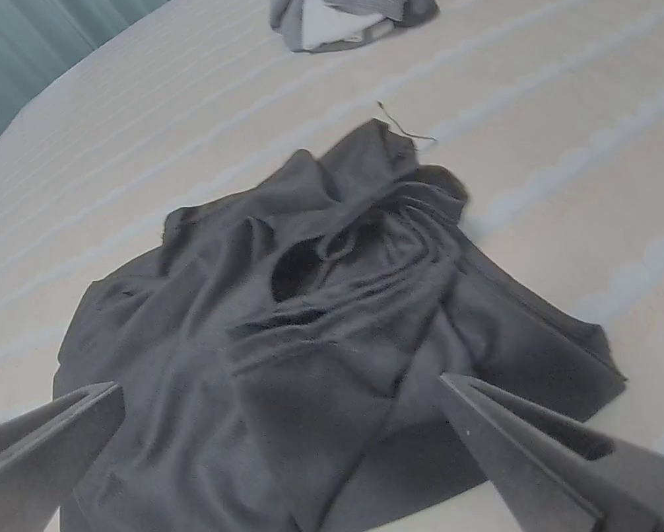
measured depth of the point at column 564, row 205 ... 18.5 cm
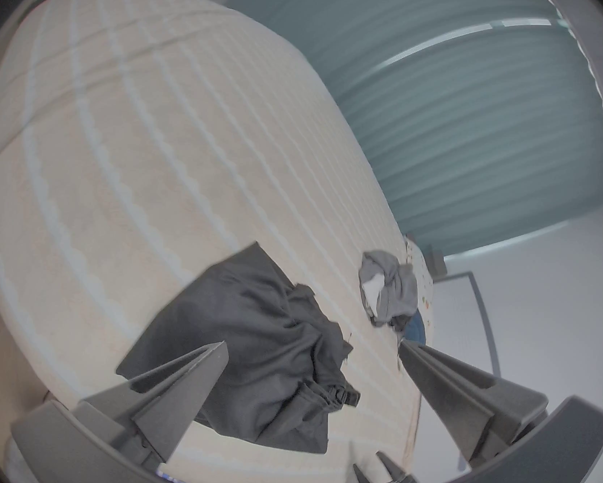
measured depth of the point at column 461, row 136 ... 99.8 cm
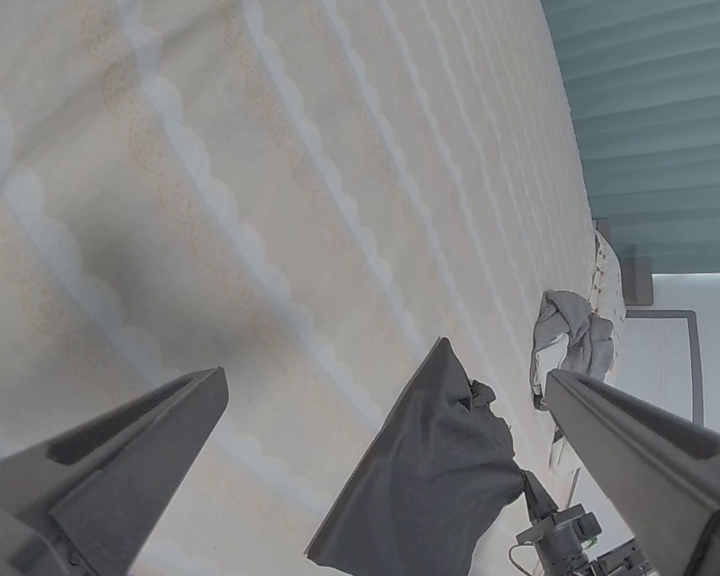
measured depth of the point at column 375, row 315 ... 27.0 cm
